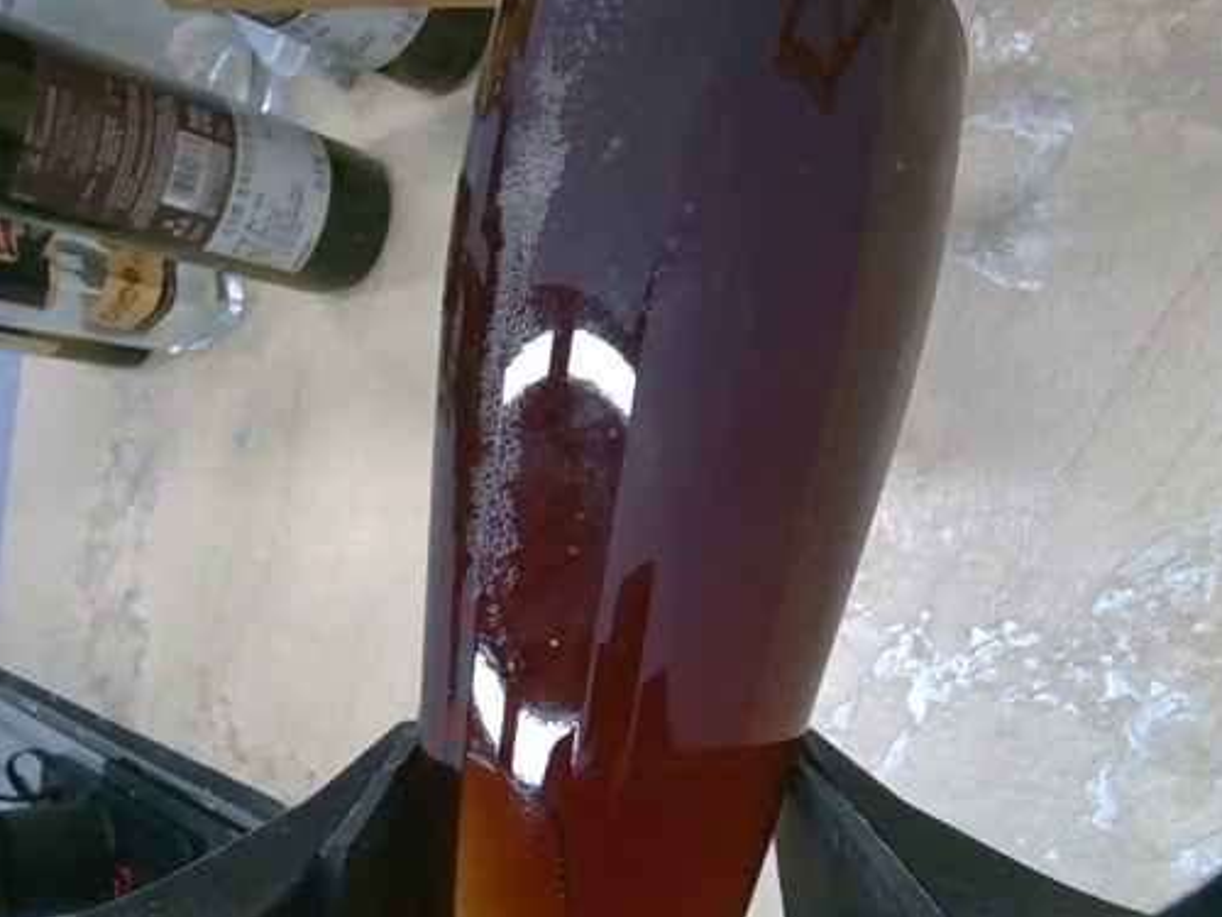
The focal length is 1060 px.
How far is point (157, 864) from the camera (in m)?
0.57
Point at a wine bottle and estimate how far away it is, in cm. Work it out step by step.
Position in the image: (81, 147)
Endpoints: (62, 228), (124, 64)
Apparent size = sqrt((124 - 62)^2 + (228 - 64)^2) = 175 px
Physical size: about 6.8 cm
Depth = focal length * physical size / apparent size = 1060 * 6.8 / 175 = 41.2 cm
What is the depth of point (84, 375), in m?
0.73
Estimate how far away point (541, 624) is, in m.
0.12
